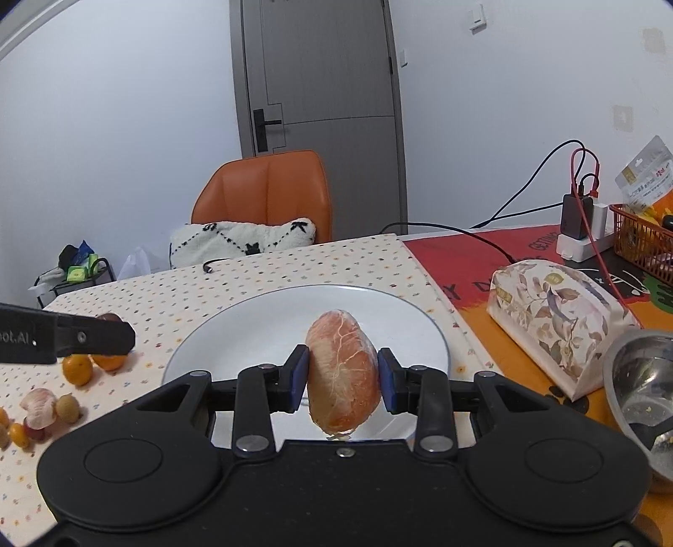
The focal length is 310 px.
Q: Estimate depth: point (395, 432).
A) 15.3 centimetres B) 8.4 centimetres
A: A
Q: depth of point (579, 91)
A) 24.4 centimetres B) 47.9 centimetres C) 94.2 centimetres
A: B
Q: Estimate the distance between the camera and point (310, 34).
A) 90.5 centimetres B) 132.9 centimetres C) 61.6 centimetres D) 41.9 centimetres
A: B
